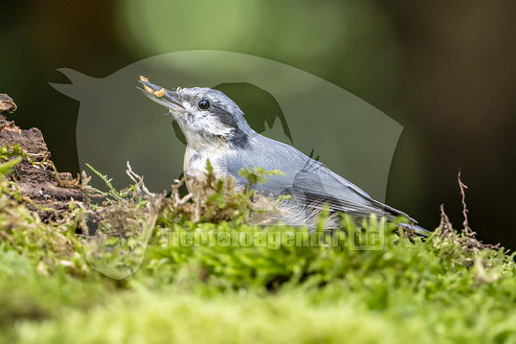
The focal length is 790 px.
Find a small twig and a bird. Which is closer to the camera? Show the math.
Small twig: pixel (465, 209), depth ≈ 30.2 cm
Bird: pixel (257, 150), depth ≈ 35.3 cm
Comparison: 30.2 < 35.3
Closer to the camera: small twig
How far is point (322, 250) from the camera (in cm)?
23.9
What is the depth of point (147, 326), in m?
0.205
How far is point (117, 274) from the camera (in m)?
0.241
